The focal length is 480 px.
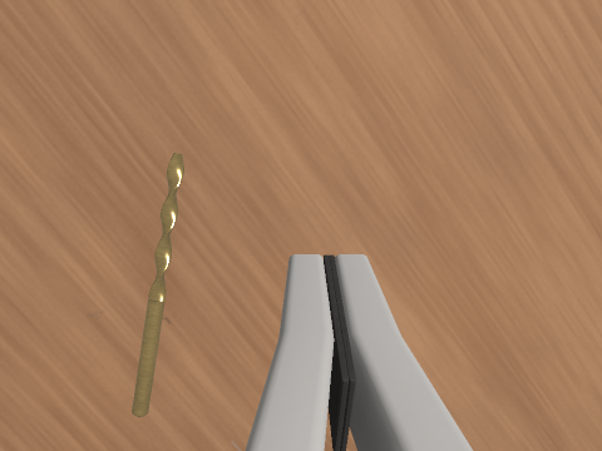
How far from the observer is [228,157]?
0.369 ft

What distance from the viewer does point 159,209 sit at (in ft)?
0.365

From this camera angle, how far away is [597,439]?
13.9 centimetres

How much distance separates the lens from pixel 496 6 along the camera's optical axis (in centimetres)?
11.9

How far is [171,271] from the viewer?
113 mm

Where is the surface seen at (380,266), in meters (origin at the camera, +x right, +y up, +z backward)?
(0.020, -0.010, -0.122)

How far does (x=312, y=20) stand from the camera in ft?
0.368

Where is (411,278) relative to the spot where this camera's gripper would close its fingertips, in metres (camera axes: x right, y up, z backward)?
(0.024, -0.002, -0.033)

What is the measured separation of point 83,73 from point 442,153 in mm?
87

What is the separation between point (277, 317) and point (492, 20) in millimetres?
90

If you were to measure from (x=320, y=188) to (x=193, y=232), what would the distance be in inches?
1.27

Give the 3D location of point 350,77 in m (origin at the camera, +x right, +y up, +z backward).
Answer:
(0.012, 0.035, -0.115)

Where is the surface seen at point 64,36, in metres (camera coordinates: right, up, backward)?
(-0.052, 0.041, -0.103)

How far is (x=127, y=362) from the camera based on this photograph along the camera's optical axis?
0.114 meters

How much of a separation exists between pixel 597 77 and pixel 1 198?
0.148 m

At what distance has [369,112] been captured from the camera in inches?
4.61

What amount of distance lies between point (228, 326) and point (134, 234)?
0.104ft

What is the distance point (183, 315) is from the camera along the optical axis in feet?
0.377

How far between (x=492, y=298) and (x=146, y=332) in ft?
0.290
